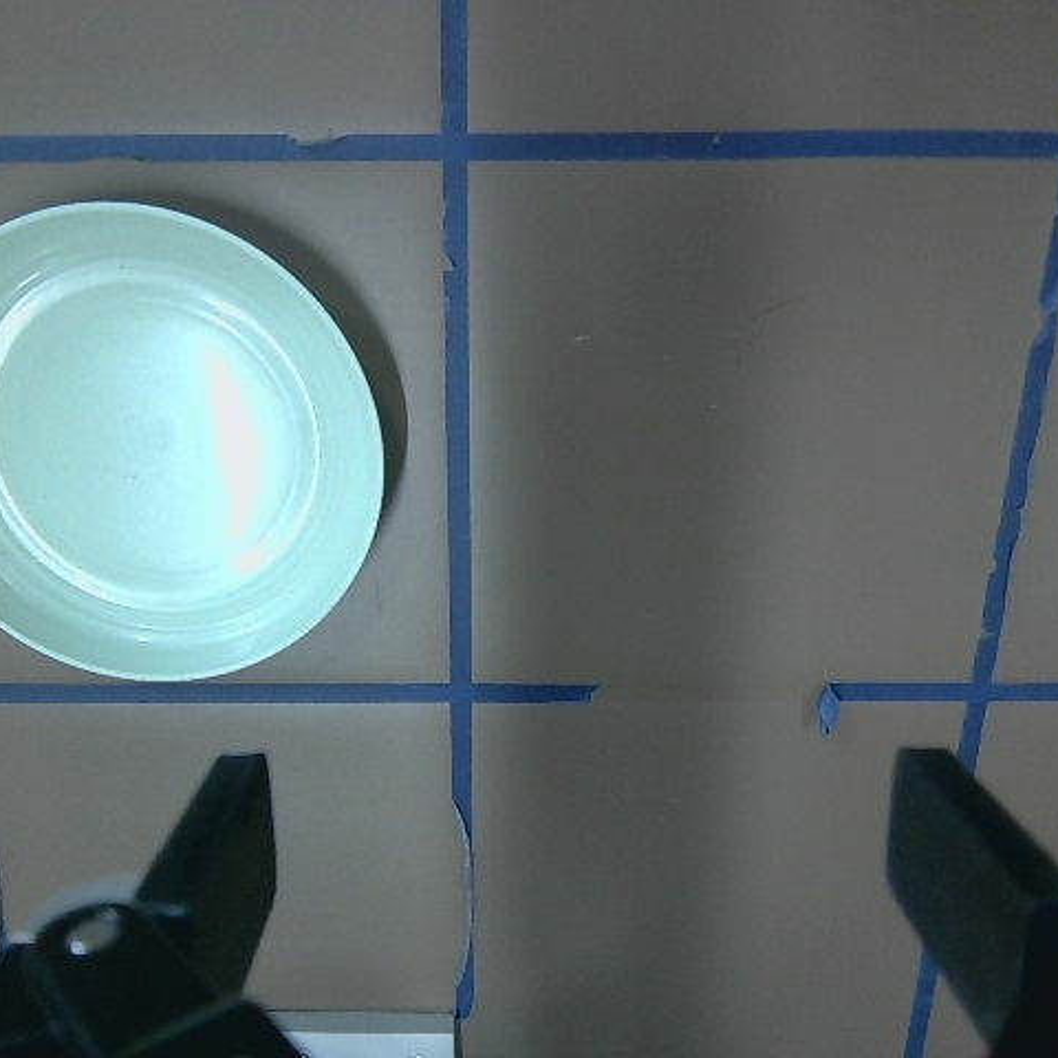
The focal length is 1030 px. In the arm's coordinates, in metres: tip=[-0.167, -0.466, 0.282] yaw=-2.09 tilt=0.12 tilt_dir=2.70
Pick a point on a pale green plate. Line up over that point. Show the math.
Pale green plate: at (137, 441)
Spot straight below the gripper: (539, 401)
Gap right in the picture ≈ -0.167 m
Gap up in the picture ≈ -0.012 m
Picture right, in the arm's axes = (cos(yaw), sin(yaw)) = (cos(-2.09), sin(-2.09)) = (-0.496, -0.868)
Picture up, in the arm's axes = (-sin(yaw), cos(yaw)) = (0.868, -0.496)
Move = gap right × picture right + gap up × picture up = -0.167 × (-0.496, -0.868) + (-0.012) × (0.868, -0.496) = (0.072, 0.151) m
Target = tip + move = (-0.167, -0.466) + (0.072, 0.151) = (-0.095, -0.315) m
Distance to move = √(0.072² + 0.151²) = 0.167 m
Lined up before the move (within 0.02 m)? 0.167 ≥ 0.02, so no
